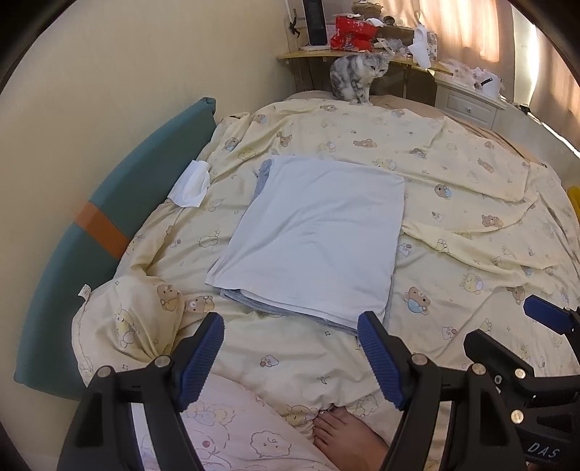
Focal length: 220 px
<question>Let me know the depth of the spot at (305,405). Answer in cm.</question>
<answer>about 27.0 cm</answer>
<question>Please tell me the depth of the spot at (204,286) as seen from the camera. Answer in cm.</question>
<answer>about 38.4 cm</answer>
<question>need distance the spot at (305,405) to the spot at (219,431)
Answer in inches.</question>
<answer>about 6.0 in</answer>
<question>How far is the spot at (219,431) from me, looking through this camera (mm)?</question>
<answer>about 159 mm</answer>
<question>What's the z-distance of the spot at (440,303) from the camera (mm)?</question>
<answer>about 312 mm</answer>
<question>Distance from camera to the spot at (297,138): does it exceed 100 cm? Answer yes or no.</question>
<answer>no</answer>
